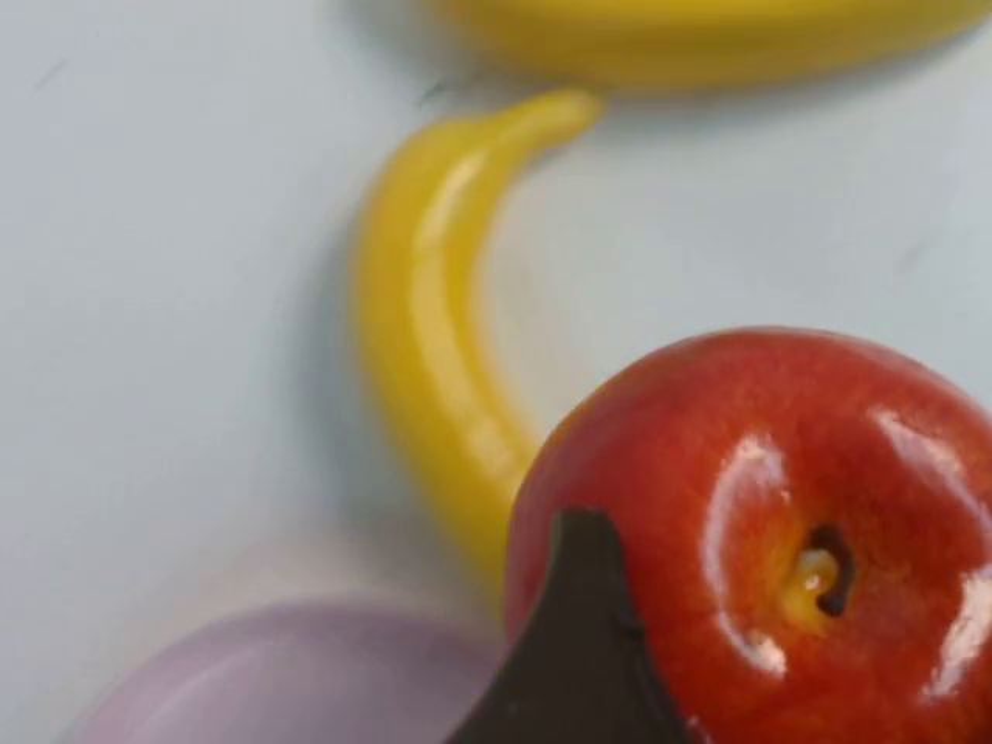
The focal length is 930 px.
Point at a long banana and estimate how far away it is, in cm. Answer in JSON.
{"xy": [614, 42], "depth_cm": 24.3}
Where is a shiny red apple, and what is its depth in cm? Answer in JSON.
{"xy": [791, 479], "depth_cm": 11.9}
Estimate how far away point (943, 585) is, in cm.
11.2
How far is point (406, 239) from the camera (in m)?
0.24
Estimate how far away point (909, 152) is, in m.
0.25
